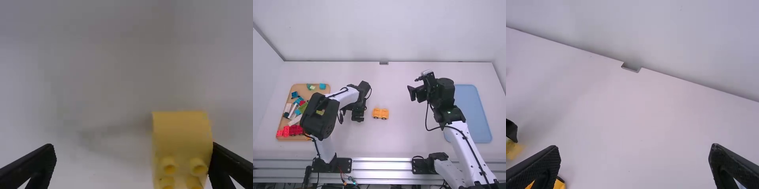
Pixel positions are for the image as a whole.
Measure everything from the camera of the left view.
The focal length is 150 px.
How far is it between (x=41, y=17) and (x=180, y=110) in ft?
0.32

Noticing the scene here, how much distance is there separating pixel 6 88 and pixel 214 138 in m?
0.14

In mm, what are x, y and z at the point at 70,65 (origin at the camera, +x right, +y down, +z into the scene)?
(-35, -18, 91)

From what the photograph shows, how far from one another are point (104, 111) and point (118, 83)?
22 mm

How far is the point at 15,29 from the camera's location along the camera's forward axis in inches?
3.34

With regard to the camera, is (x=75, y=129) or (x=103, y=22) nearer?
(x=103, y=22)

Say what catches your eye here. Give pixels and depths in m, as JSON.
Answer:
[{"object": "yellow block", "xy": [182, 141], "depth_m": 0.083}]

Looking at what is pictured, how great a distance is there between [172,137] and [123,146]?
4.3 cm

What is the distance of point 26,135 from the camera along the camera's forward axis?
114 millimetres

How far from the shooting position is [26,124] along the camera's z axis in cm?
11.0

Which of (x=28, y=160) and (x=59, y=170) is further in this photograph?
(x=59, y=170)

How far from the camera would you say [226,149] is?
0.261 ft

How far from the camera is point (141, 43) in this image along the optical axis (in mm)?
84

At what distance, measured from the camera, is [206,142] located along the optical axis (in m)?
0.08

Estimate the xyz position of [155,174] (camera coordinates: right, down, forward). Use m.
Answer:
(0.015, 0.047, 0.092)

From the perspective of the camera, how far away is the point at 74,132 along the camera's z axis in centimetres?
11.0

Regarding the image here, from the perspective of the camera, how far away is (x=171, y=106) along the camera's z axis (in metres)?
0.10

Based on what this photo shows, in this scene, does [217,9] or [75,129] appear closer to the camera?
[217,9]
